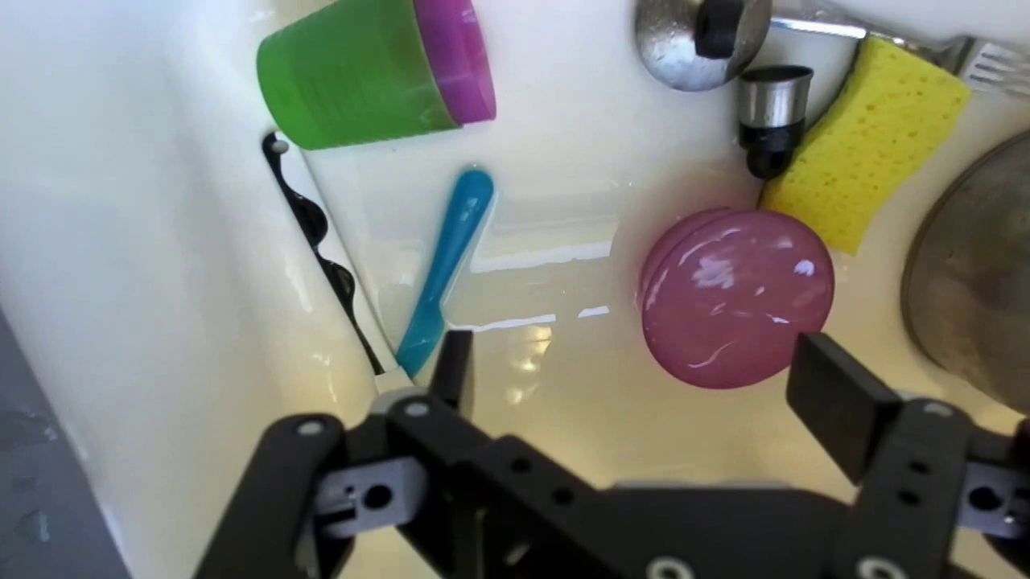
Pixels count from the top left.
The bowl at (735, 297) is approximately 12.1 cm in width.
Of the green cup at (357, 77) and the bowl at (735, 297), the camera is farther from the bowl.
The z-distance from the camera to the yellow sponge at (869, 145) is 35.3 cm.
